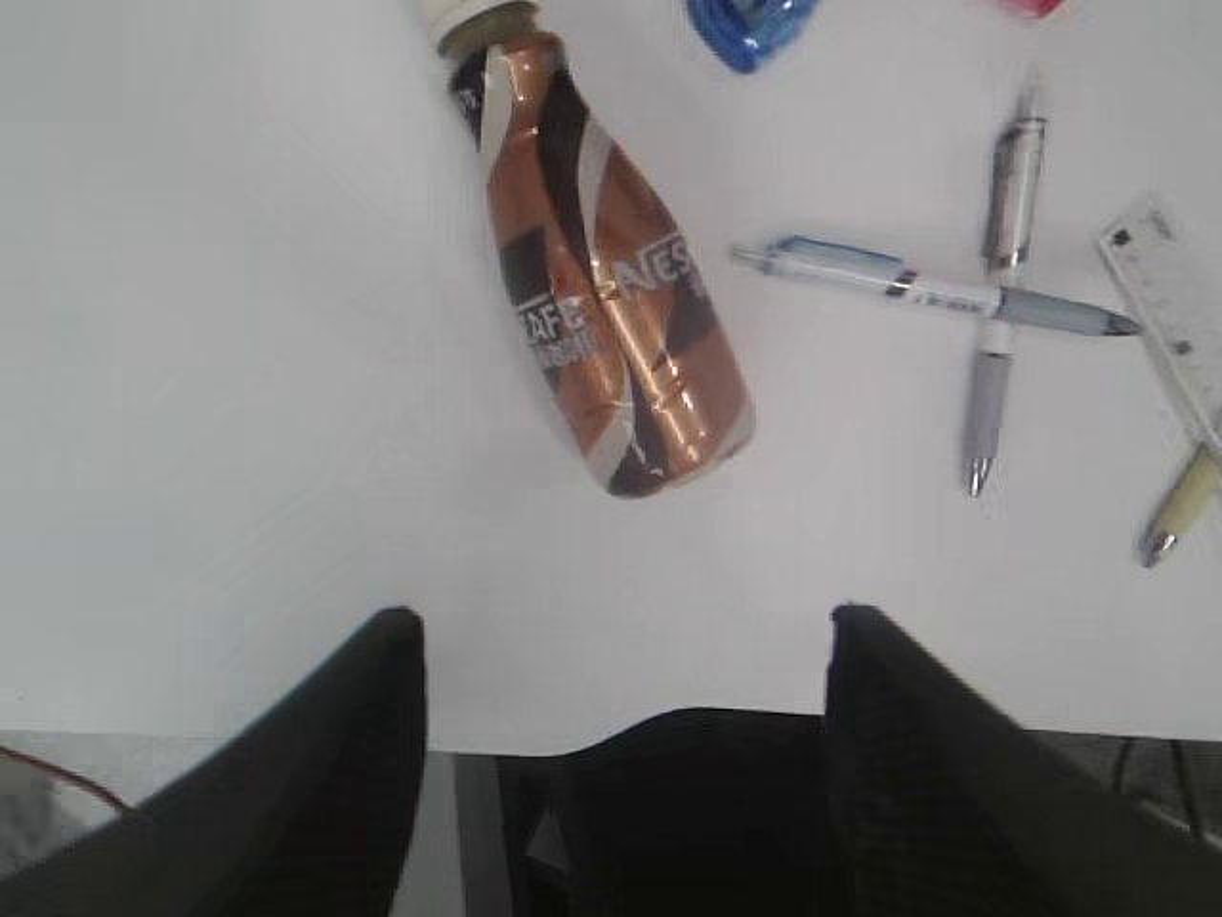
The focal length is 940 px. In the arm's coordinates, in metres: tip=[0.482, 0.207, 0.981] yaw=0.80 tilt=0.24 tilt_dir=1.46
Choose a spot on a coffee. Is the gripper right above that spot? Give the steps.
Coffee: at (610, 325)
Going straight down, the gripper lands at: (506, 380)
Offset right in the image ≈ 0.027 m
Offset up in the image ≈ 0.026 m
Image right, in the arm's axes = (cos(yaw), sin(yaw)) = (cos(0.80), sin(0.80)) = (0.697, 0.717)
Image up, in the arm's axes = (-sin(yaw), cos(yaw)) = (-0.717, 0.697)
Move = offset right * image right + offset up * image up = 0.027 * (0.697, 0.717) + 0.026 * (-0.717, 0.697) = (0.000, 0.037) m
New position = tip + move = (0.482, 0.207) + (0.000, 0.037) = (0.482, 0.244) m
Length of the move = sqrt(0.000^2 + 0.037^2) = 0.037 m
Lined up (within 0.02 m)? 0.037 >= 0.02, so no
